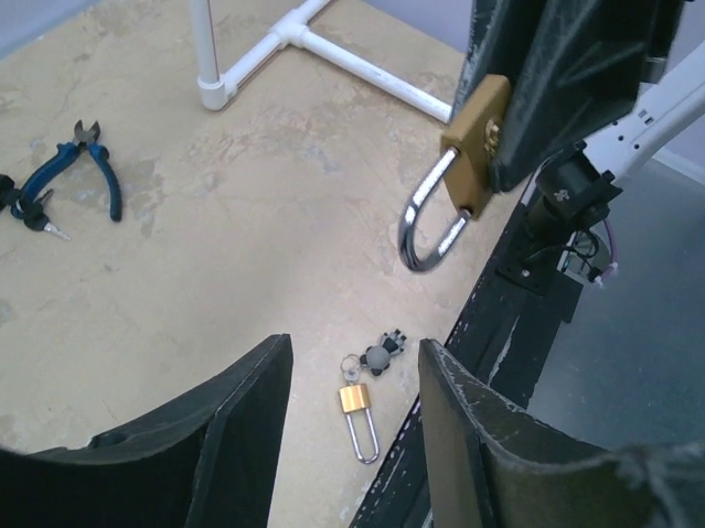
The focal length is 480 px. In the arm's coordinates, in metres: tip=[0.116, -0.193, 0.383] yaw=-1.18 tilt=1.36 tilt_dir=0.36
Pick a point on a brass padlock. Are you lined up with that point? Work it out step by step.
Brass padlock: at (476, 149)
Spot straight below the gripper: (311, 477)
Error right in the picture ~ 0.031 m
Error up in the picture ~ 0.049 m
Picture right, in the arm's axes = (cos(yaw), sin(yaw)) = (cos(-1.18), sin(-1.18)) = (0.381, -0.925)
Picture up, in the arm's axes = (-sin(yaw), cos(yaw)) = (0.925, 0.381)
Move = error right * picture right + error up * picture up = 0.031 * (0.381, -0.925) + 0.049 * (0.925, 0.381) = (0.057, -0.010) m
New position = tip + move = (0.116, -0.193) + (0.057, -0.010) = (0.173, -0.203) m
Length of the move = sqrt(0.057**2 + (-0.010)**2) = 0.058 m
Lined up (within 0.02 m)? 0.058 >= 0.02, so no
